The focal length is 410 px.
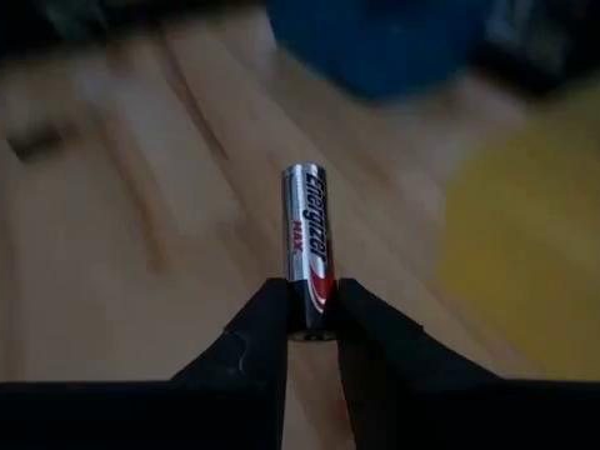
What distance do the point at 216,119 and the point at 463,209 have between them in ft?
0.619

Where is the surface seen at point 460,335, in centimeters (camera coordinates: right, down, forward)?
(7.4, 5.1, 19.3)

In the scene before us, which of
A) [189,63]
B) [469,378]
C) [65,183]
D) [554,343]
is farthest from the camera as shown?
[189,63]

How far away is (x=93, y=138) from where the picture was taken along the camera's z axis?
0.297 meters

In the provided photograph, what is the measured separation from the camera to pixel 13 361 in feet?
0.587

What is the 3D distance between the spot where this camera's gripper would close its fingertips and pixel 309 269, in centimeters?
1.1

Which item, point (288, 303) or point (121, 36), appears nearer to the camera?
point (288, 303)

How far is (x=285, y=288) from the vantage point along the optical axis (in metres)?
0.098

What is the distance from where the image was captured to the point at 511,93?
0.336 metres

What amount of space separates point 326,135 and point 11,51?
337mm

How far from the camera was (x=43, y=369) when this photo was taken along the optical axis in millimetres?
177

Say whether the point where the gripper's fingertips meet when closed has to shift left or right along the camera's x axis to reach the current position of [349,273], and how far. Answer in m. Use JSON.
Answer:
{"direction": "right", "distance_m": 0.023}

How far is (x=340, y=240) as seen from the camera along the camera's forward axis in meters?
0.231

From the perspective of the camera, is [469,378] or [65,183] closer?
[469,378]

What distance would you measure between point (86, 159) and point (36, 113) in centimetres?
9.1

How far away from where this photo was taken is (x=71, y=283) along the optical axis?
0.209 metres

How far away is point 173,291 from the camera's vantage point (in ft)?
0.677

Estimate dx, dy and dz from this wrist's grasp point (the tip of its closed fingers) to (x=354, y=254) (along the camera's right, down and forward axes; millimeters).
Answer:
(27, -3, 115)

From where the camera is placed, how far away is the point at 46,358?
7.12 inches

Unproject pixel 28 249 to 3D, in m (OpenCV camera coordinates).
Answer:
(-0.159, 0.014, 0.224)

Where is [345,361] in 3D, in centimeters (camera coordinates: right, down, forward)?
(1.0, 3.0, 8.9)

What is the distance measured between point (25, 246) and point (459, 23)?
0.341m

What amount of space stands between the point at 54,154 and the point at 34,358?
0.164 metres

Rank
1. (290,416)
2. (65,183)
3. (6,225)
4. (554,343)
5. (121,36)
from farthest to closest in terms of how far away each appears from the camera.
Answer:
(121,36), (65,183), (6,225), (554,343), (290,416)

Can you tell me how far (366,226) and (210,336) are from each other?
0.352 feet

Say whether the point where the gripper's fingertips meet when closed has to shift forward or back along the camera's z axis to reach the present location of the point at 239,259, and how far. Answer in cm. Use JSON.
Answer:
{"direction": "forward", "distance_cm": 11.2}

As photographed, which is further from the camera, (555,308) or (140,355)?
(555,308)
